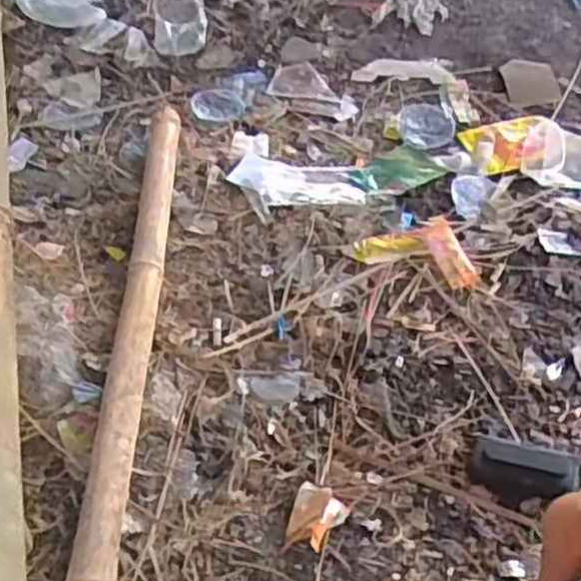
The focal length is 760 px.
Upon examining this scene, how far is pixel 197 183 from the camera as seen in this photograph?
1077mm

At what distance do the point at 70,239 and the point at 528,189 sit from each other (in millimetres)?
615

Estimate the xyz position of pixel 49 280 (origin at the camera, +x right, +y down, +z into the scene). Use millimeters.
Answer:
(-294, -12, 936)

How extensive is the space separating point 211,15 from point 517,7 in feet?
1.722

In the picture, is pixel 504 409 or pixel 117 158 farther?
pixel 117 158

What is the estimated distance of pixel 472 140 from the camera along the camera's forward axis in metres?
1.095

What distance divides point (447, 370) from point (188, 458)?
298 millimetres

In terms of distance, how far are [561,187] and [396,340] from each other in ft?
1.124

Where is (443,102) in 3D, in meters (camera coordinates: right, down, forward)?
(0.233, -0.287, 1.161)

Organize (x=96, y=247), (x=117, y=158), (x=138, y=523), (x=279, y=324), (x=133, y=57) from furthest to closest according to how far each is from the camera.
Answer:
(x=133, y=57)
(x=117, y=158)
(x=96, y=247)
(x=279, y=324)
(x=138, y=523)

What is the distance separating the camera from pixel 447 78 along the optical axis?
46.88 inches

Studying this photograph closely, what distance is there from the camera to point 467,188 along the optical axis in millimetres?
1012

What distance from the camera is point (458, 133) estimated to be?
1120 millimetres

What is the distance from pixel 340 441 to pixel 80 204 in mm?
505

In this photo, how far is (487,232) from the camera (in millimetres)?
955

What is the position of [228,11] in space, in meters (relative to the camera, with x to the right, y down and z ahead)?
(-0.107, -0.486, 1.336)

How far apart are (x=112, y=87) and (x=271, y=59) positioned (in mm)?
266

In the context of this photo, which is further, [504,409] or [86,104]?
[86,104]

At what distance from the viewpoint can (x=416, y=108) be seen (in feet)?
3.785

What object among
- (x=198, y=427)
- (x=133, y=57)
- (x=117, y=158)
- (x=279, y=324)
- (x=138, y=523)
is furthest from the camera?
(x=133, y=57)

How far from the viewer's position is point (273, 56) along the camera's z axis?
1279mm

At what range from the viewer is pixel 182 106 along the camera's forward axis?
119.0 cm

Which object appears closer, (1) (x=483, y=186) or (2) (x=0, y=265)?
(2) (x=0, y=265)
